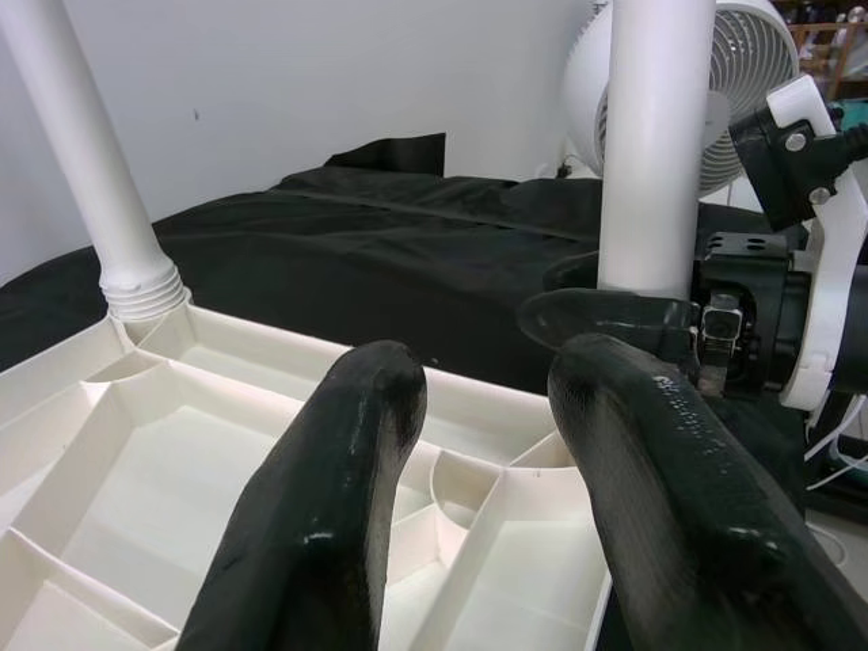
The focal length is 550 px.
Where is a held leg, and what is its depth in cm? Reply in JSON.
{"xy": [657, 136], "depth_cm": 21.3}
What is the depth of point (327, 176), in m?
0.77
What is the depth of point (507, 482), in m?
0.24
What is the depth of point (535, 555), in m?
0.23
